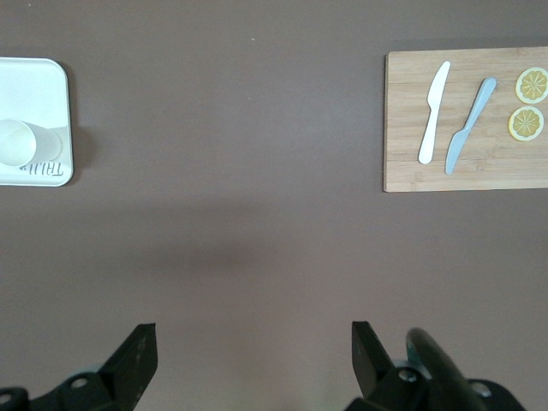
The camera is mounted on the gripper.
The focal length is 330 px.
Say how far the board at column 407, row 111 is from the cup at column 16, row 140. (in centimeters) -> Somewhere around 68.9 centimeters.
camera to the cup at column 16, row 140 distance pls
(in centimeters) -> It's 58.3 centimeters away.
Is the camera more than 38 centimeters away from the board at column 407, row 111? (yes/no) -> Yes.
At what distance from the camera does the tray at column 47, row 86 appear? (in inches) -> That's 22.7 inches.
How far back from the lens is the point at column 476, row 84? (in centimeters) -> The depth is 56.4 centimeters.
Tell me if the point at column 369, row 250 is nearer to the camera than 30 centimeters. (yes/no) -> No.
